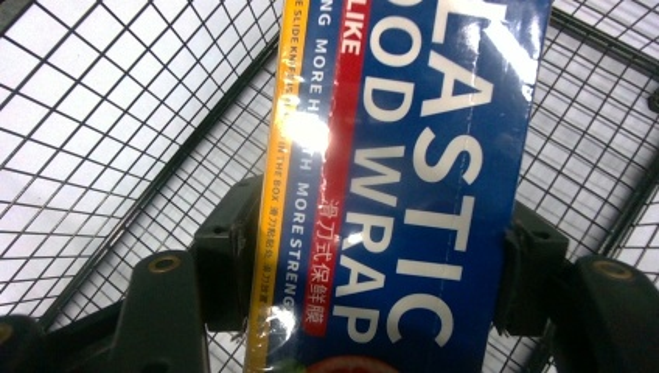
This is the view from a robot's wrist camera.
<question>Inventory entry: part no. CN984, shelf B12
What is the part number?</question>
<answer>CN984</answer>
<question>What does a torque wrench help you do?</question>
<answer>It helps you tighten a bolt to a set amount of torque.</answer>
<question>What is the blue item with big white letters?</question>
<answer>a box of food wrap</answer>
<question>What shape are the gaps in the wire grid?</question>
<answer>They are four-sided, like small squares or rectangles.</answer>
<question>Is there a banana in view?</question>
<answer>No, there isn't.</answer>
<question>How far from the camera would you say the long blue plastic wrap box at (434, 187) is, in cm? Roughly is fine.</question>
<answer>6 cm</answer>
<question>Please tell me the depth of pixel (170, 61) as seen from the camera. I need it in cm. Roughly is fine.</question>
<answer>14 cm</answer>
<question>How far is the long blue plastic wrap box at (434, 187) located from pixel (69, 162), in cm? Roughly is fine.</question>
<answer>14 cm</answer>
